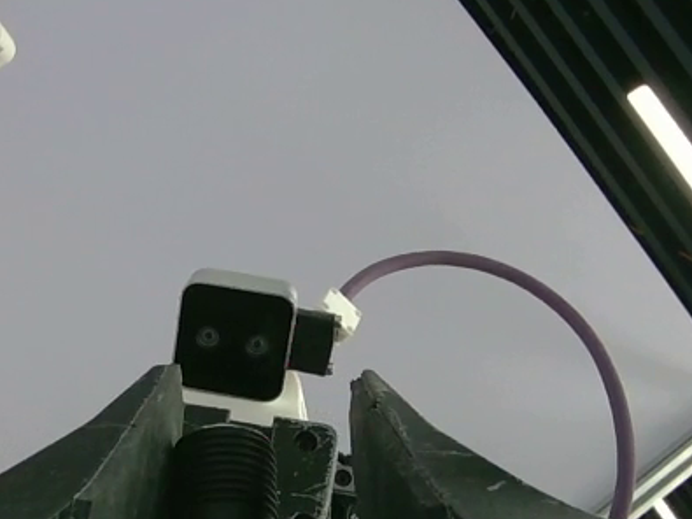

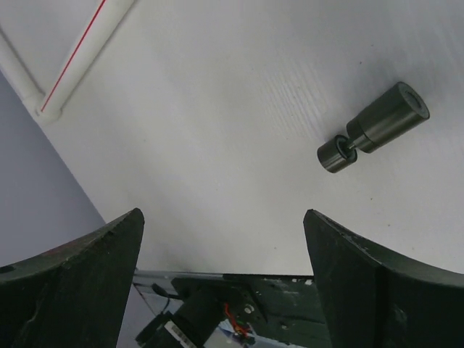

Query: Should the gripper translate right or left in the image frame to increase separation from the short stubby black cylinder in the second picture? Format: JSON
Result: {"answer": "left"}
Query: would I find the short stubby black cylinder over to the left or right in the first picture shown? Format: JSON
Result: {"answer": "left"}
